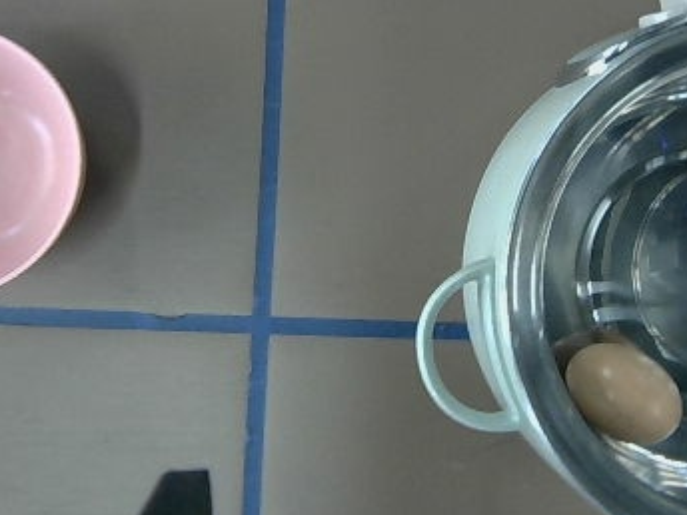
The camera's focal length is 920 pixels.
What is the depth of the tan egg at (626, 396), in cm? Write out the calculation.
Real size: about 5.6 cm
Opposite edges: (580, 350), (666, 436)
Size in pixels = sqrt((666 - 580)^2 + (436 - 350)^2) = 122 px
Distance = focal length * real size / size in pixels = 920 * 5.6 / 122 = 42.2 cm
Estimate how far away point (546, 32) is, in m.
0.521
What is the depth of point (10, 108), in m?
0.489
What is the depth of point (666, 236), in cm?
48.5
